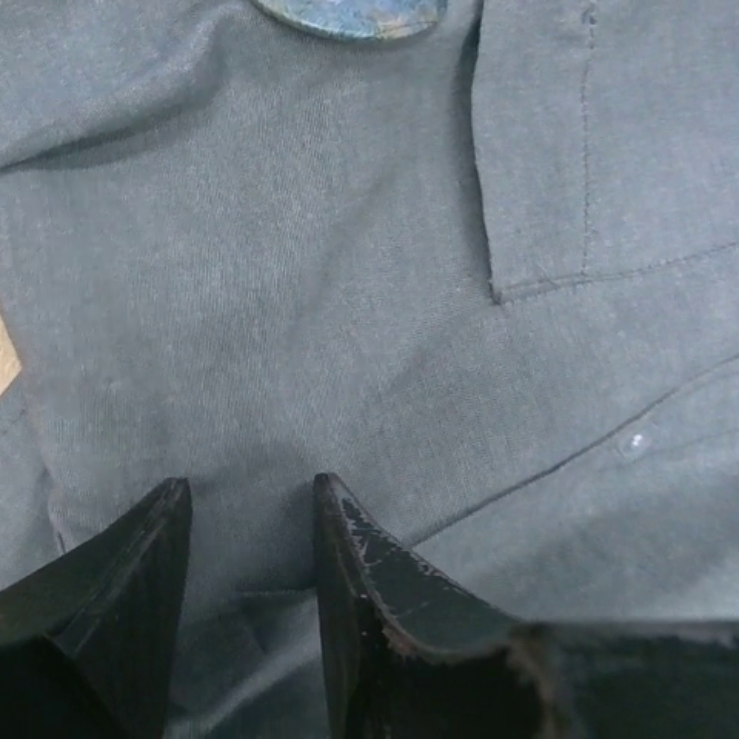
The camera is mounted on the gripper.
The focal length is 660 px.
- the garment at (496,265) sideways distance from gripper: Right: 6 cm
- the chest pocket at (696,127) horizontal side vs hand: Right
- axial distance tip to the chest pocket at (696,127): 8 cm
